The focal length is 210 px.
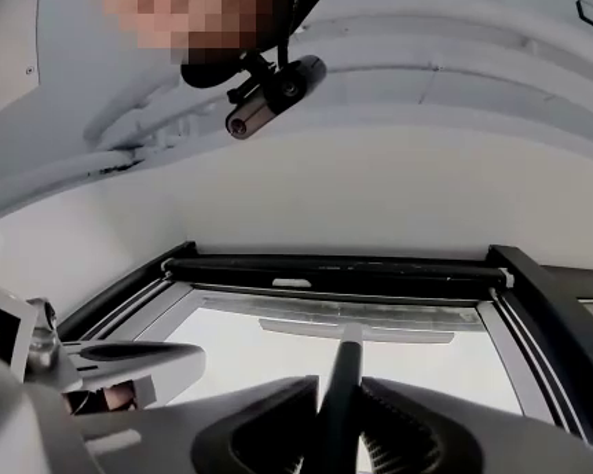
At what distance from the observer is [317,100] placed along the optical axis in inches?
21.57

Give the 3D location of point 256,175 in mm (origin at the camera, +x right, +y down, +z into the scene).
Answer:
(-100, -153, 528)

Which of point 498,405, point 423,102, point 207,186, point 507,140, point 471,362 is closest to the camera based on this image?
point 498,405

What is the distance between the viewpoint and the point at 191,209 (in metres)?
0.653

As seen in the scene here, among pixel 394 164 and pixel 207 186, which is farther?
pixel 207 186

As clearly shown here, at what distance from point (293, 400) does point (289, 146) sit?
0.486 meters

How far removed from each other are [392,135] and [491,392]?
1.632ft

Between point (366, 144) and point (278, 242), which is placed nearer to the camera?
point (366, 144)

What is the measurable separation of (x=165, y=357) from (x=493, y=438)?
17.4 centimetres

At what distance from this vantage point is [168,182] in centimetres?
65.2

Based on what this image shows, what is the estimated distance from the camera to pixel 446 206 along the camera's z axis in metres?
0.377

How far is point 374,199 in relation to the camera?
1.438 feet

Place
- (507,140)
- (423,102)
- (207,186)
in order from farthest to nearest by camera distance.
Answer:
(207,186) > (423,102) > (507,140)

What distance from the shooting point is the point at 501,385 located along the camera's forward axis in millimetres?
161

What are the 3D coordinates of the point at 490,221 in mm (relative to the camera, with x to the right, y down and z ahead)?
(422, -54, 341)

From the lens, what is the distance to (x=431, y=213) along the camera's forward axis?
39.5 centimetres

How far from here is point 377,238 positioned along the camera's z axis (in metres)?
0.463

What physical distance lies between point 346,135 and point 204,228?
0.491 m

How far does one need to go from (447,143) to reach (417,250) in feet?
0.811

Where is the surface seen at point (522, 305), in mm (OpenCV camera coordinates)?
(356, 96, 196)

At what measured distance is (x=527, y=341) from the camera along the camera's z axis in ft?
0.485

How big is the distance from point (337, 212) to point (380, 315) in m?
0.253
